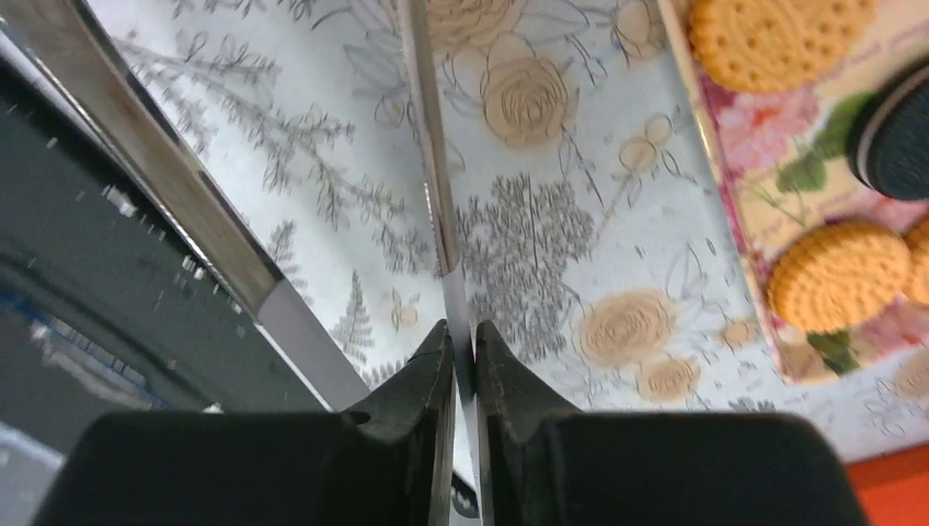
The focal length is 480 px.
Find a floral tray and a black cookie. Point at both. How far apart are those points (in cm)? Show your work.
Floral tray: pixel (791, 189), depth ≈ 16.6 cm
Black cookie: pixel (889, 137), depth ≈ 14.5 cm
Gap across the image ≈ 2.0 cm
Depth gap = 16.6 − 14.5 = 2.1 cm
Total distance = √(gap across the image² + depth gap²) = √(2.0² + 2.1²) = 2.9 cm
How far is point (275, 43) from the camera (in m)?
0.131
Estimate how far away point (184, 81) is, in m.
0.134
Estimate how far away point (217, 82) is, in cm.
13.5
